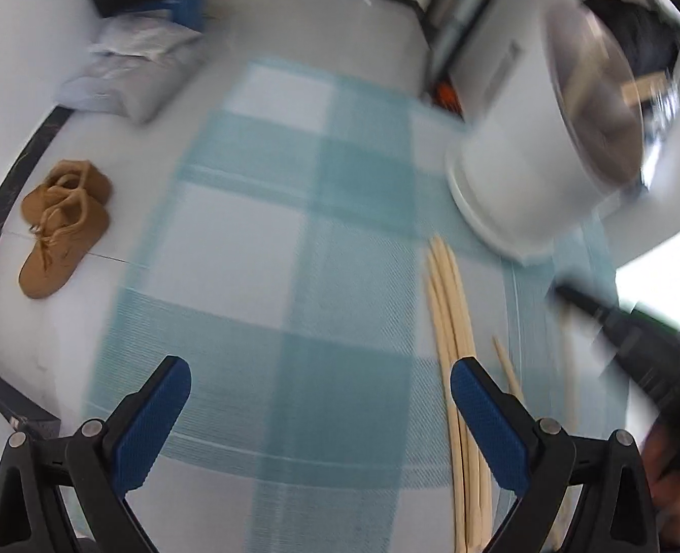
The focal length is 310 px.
larger camera distance the point at (x=235, y=73) or the point at (x=581, y=278): The point at (x=235, y=73).
larger camera distance the point at (x=546, y=250) or the point at (x=570, y=240): The point at (x=570, y=240).
larger camera distance the point at (x=404, y=453) or the point at (x=206, y=481): The point at (x=404, y=453).
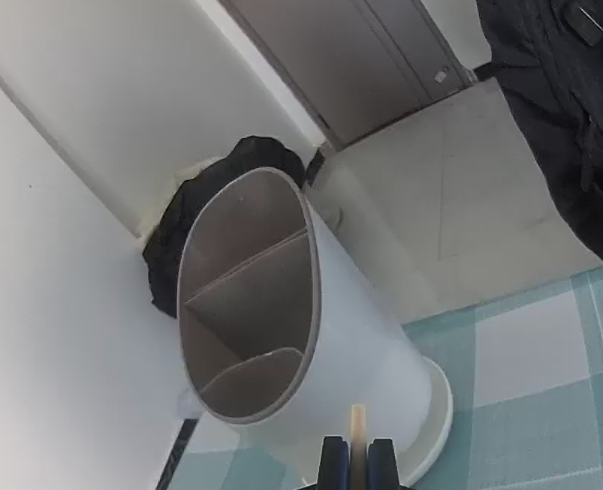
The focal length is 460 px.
larger camera distance the point at (x=454, y=180) or the point at (x=385, y=149): The point at (x=385, y=149).
larger camera distance the point at (x=391, y=302) or the point at (x=188, y=69): The point at (x=188, y=69).
larger camera distance the point at (x=5, y=232) or the point at (x=91, y=58): The point at (x=91, y=58).
